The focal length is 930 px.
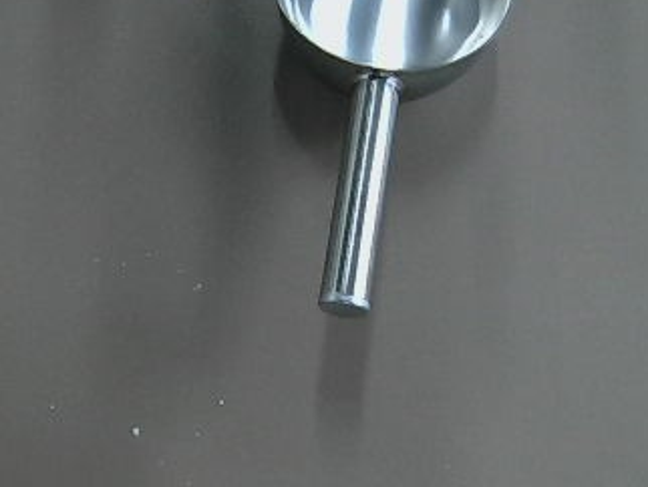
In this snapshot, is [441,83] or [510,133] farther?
[510,133]

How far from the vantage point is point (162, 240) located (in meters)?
0.39

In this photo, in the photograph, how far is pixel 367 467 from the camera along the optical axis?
1.237 ft

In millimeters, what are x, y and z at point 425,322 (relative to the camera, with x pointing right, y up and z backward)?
(42, -34, -393)

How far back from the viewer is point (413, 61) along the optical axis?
1.299 feet

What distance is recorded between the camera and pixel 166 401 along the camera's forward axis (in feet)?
1.24

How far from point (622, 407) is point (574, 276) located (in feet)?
0.19

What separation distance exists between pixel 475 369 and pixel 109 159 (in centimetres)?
17.9

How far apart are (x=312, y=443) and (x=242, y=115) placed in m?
0.14

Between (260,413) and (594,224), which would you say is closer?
(260,413)

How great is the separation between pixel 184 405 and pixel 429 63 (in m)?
0.17

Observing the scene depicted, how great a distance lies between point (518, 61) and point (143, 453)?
0.23 meters

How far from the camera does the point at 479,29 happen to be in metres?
0.39

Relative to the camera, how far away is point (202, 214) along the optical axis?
398 millimetres

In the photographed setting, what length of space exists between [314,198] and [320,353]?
6.7 cm

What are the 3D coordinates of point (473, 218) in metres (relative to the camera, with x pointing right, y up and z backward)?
(0.063, 0.010, -0.406)

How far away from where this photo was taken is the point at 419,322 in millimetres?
393

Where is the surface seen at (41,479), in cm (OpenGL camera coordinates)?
(-11.5, -9.6, -36.6)

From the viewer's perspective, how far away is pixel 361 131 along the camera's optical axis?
0.36 meters

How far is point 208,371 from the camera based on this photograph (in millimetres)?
382

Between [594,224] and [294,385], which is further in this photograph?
[594,224]
